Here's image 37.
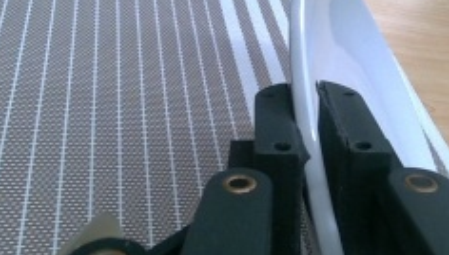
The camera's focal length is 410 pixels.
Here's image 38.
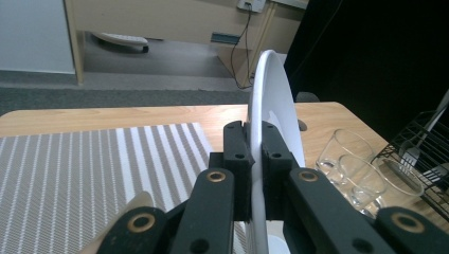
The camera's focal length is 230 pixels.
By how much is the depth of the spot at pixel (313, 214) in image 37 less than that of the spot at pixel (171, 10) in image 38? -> 122.7 cm
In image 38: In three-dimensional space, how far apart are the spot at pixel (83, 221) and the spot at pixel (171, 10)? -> roughly 131.0 cm
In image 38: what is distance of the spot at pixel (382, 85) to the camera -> roughly 124.7 cm
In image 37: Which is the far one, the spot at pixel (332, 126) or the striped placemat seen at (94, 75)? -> the striped placemat seen at (94, 75)
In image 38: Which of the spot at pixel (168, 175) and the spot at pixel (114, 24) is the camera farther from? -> the spot at pixel (114, 24)
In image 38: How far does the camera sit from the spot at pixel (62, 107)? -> roughly 118.4 cm
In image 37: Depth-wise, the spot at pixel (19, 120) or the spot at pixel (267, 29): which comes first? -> the spot at pixel (19, 120)
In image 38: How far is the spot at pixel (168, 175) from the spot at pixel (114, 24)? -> roughly 123.0 cm
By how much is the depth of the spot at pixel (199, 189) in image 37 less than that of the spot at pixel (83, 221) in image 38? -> 5.1 cm
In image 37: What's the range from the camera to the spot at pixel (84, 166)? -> roughly 20.1 cm
